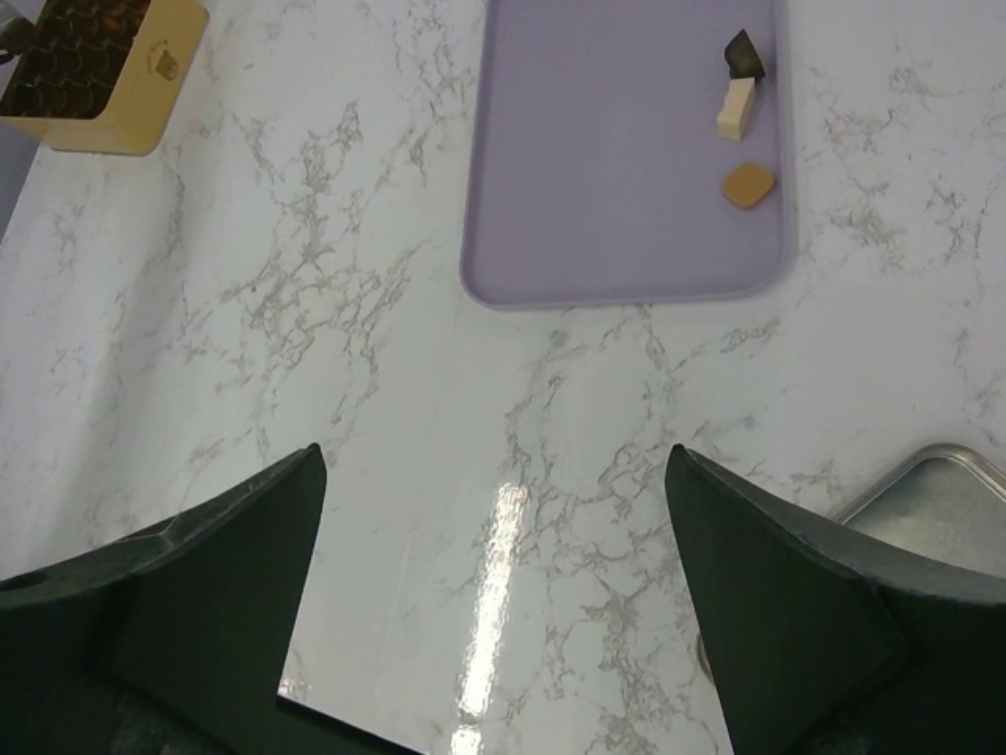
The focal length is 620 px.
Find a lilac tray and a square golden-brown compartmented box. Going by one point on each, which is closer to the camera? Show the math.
Lilac tray: pixel (602, 161), depth ≈ 44.5 cm
Square golden-brown compartmented box: pixel (96, 85), depth ≈ 61.0 cm
Depths: 44.5 < 61.0
Closer: lilac tray
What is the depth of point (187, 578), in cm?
8.5
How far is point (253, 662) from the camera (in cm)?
10.7
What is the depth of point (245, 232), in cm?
55.5
